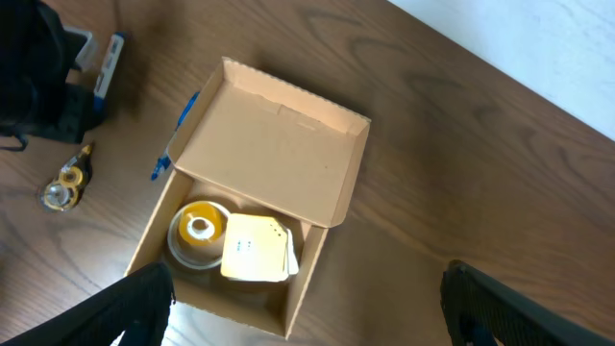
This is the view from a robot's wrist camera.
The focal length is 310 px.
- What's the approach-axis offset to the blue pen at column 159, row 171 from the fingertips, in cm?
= 32.6
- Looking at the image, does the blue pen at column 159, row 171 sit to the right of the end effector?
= no
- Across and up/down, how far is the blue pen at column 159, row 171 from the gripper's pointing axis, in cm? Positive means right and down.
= (-20.8, 11.1)
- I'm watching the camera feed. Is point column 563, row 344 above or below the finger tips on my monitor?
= below
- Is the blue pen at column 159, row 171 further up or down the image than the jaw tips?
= up
